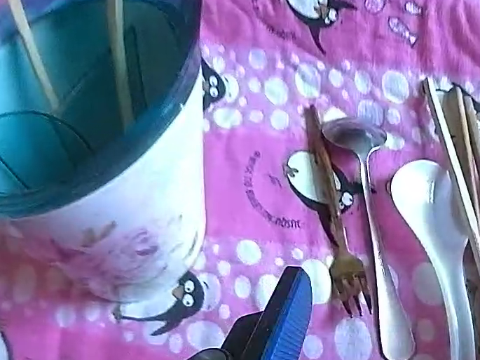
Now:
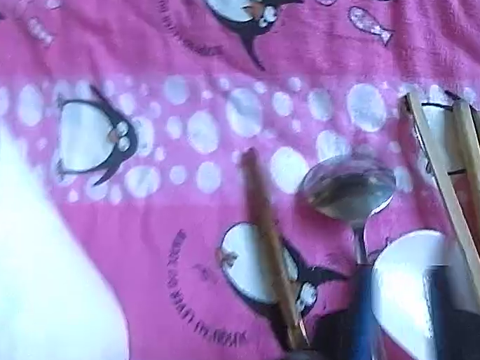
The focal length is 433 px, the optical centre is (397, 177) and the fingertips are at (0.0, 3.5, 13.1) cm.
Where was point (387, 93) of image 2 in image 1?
[410, 79]
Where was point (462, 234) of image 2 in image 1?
[459, 176]
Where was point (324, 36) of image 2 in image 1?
[370, 34]
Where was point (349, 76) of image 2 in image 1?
[384, 64]
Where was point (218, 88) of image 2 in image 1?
[290, 62]
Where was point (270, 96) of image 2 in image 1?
[327, 72]
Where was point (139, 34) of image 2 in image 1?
[233, 16]
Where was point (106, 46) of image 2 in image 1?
[206, 22]
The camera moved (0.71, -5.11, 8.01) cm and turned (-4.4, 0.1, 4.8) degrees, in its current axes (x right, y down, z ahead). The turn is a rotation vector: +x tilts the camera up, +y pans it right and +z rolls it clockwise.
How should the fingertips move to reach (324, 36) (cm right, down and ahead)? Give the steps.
In image 1: (370, 34)
Lens distortion: small
Corrected for the turn = (370, 34) rotated by (4.4, -0.1, -4.8) degrees = (355, -1)
Disparity in y = -1 - 36 = -37 px
Pixels from centre = -1 - 177 = -178 px
Depth = (focal length · move down - pixels from centre · move ahead) / disparity = (433 · (-5.11) - (-178) · 8.01) / (-37) = (-2212.63 - (-1425.78)) / (-37) = -786.85 / (-37) = 21.3 cm
Right of the camera ≈ -3.7 cm
Down from the camera ≈ -7.3 cm
Offset = (right, down, depth) - fingertips = (-3.7, -7.3, 21.3) - (0.0, 3.5, 13.1) = (-3.7, -10.8, 8.2) cm
Between the fingers? no
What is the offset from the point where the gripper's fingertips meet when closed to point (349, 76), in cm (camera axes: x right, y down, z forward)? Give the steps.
In image 1: (384, 64)
Lens distortion: small
Corrected for the turn = (384, 64) rotated by (4.4, -0.1, -4.8) degrees = (372, 29)
Disparity in y = 29 - 76 = -47 px
Pixels from centre = 29 - 177 = -148 px
Depth = (focal length · move down - pixels from centre · move ahead) / disparity = (433 · (-5.11) - (-148) · 8.01) / (-47) = (-2212.63 - (-1185.48)) / (-47) = -1027.15 / (-47) = 21.9 cm
Right of the camera ≈ -2.5 cm
Down from the camera ≈ -5.2 cm
Offset = (right, down, depth) - fingertips = (-2.5, -5.2, 21.9) - (0.0, 3.5, 13.1) = (-2.5, -8.7, 8.8) cm
Between the fingers? no
